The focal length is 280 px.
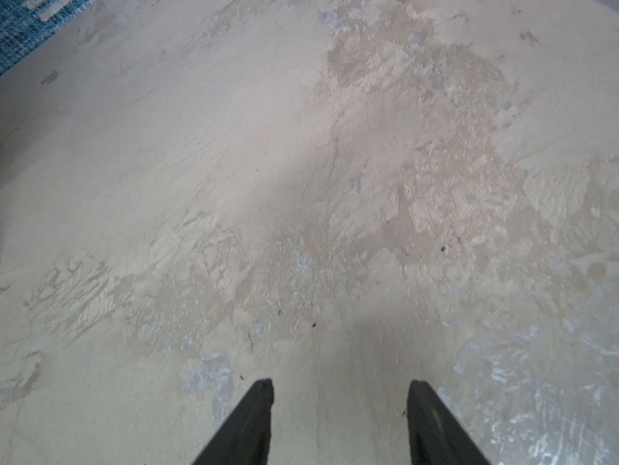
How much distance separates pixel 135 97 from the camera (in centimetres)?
27.6

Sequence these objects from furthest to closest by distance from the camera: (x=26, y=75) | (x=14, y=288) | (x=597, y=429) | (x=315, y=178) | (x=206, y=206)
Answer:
(x=26, y=75)
(x=14, y=288)
(x=206, y=206)
(x=315, y=178)
(x=597, y=429)

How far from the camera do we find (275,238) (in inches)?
7.16

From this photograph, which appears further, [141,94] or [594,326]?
[141,94]

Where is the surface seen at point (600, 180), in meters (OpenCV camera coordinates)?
(0.148, -0.025, 0.128)

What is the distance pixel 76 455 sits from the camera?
0.596ft

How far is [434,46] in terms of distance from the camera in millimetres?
187

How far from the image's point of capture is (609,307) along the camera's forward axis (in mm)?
112

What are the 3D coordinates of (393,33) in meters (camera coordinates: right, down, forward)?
(0.062, -0.134, 0.202)

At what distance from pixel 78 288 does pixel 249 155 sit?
0.153 m

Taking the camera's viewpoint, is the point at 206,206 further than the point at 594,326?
Yes

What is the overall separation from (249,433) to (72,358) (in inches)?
7.73

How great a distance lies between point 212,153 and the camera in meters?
0.223

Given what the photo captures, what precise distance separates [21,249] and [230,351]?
0.217 m

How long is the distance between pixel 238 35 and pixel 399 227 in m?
0.218

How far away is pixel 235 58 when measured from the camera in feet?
0.820

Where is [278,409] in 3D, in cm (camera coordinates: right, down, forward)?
(-1.5, 8.6, 14.9)

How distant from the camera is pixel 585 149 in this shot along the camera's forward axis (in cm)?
13.5

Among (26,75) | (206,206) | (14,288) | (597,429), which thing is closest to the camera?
(597,429)

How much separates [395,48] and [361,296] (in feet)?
0.537

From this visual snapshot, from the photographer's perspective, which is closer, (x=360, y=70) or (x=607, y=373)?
(x=607, y=373)

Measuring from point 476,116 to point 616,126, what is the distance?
2.71 inches

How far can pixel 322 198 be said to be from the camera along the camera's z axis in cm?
17.9
